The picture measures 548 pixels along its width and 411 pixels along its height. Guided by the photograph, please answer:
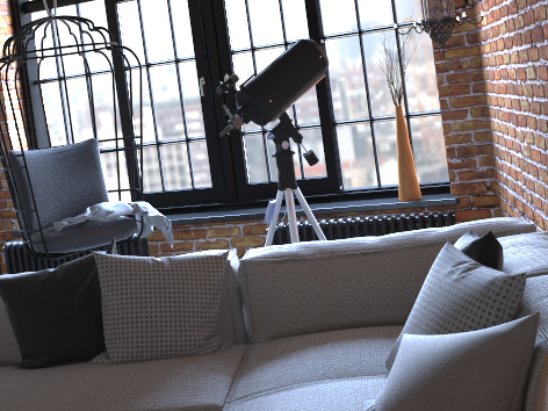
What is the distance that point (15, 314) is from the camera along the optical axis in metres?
3.54

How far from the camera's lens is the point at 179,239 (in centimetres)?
641

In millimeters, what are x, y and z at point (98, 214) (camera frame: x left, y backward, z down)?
(843, -4901, 43)

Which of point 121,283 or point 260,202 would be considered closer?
point 121,283

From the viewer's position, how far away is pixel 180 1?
4391cm

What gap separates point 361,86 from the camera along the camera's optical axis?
144 feet

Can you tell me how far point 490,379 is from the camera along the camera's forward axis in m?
2.26

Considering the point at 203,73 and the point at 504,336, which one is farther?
the point at 203,73

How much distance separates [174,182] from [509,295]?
4250 centimetres

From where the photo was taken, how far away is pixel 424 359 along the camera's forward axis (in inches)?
94.9

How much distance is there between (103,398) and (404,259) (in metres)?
1.14

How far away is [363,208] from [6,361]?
2660 millimetres

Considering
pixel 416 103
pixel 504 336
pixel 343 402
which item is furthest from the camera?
pixel 416 103

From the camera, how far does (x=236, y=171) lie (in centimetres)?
648

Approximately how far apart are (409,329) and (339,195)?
3406mm

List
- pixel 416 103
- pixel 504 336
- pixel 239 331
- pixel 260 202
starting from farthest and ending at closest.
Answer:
pixel 416 103 → pixel 260 202 → pixel 239 331 → pixel 504 336

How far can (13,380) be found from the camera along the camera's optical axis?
336 cm

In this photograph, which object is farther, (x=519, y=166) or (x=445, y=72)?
(x=445, y=72)

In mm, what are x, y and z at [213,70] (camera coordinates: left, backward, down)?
(382, -6417, -849)

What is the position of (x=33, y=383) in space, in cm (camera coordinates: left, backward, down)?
(77, -328, 57)

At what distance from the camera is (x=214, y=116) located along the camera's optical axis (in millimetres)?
6496

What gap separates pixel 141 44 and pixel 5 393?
1647 inches

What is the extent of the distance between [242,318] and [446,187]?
2513mm
